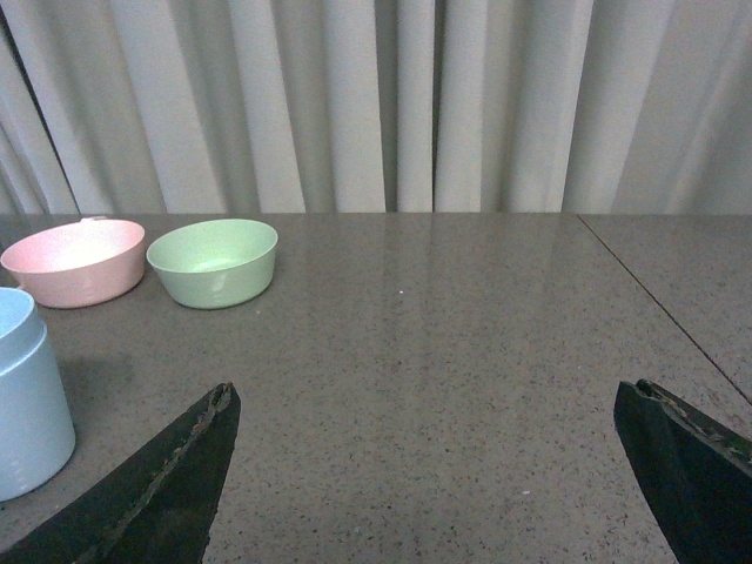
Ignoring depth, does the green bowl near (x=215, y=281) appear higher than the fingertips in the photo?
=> Yes
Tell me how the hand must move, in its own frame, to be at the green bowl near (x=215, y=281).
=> Left by 144 mm, down by 122 mm and forward by 266 mm
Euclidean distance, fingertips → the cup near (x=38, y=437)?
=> 246 mm
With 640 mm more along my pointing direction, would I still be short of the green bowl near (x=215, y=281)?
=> No
